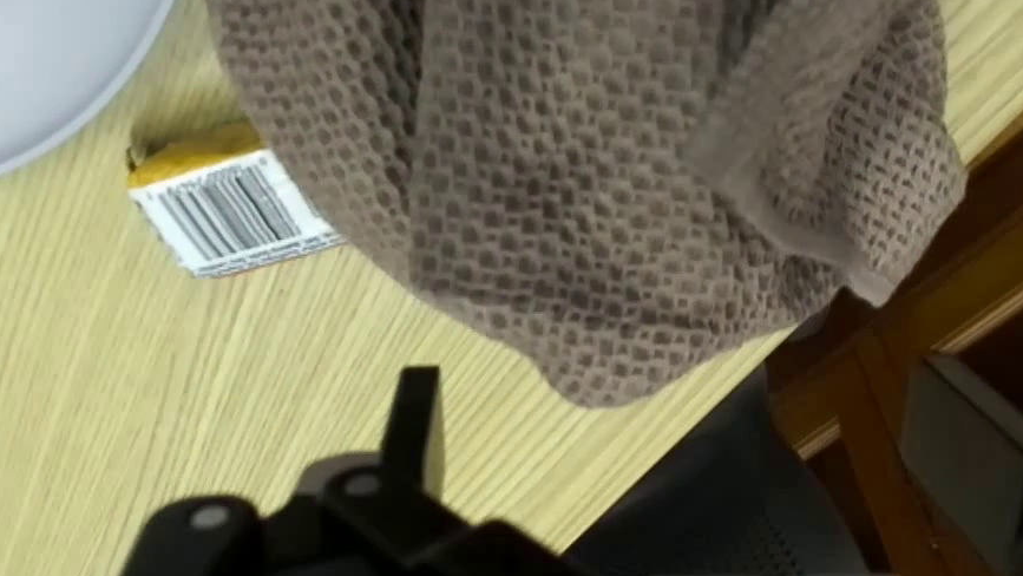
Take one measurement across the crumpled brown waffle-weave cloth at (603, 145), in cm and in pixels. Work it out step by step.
Real size ≈ 15.5 cm
Edge pixels: (269, 145), (956, 145)
Apparent size = 956 - 269 = 687 px
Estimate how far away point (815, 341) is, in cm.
126.7
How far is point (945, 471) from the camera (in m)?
0.144
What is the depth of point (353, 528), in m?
0.105
